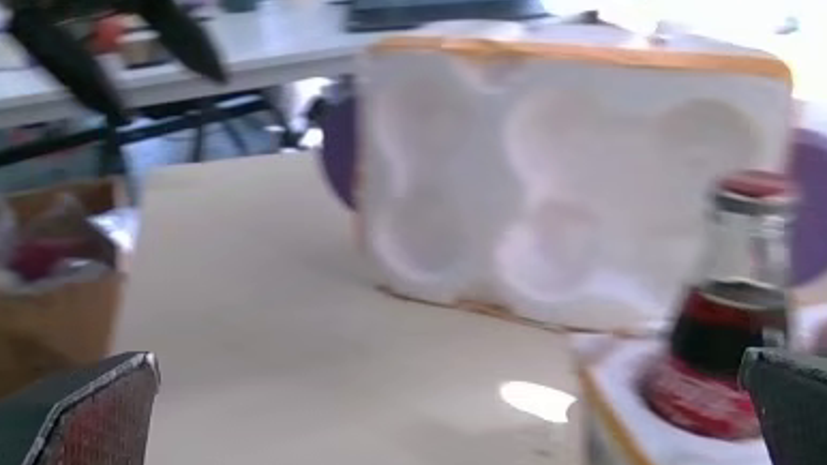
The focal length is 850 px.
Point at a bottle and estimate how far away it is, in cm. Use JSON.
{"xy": [735, 311], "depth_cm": 30.6}
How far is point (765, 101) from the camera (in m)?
0.449
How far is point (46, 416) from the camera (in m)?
0.074
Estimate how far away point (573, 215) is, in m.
0.520
